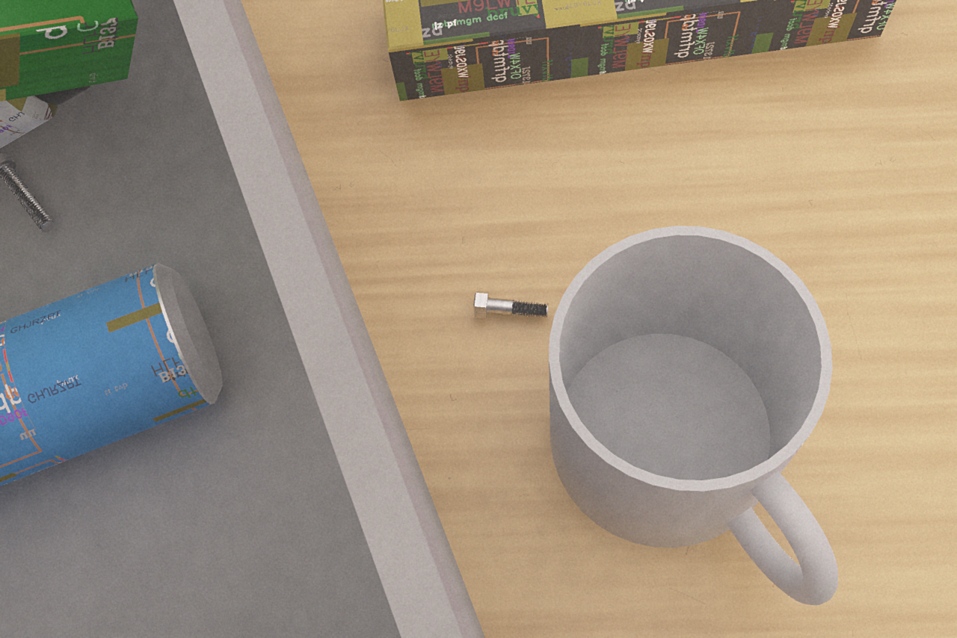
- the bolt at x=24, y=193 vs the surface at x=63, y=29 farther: the bolt at x=24, y=193
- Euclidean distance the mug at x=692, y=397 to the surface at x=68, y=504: 22.7 cm
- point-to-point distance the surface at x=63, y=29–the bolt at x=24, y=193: 12.1 cm
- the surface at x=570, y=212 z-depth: 45.6 cm
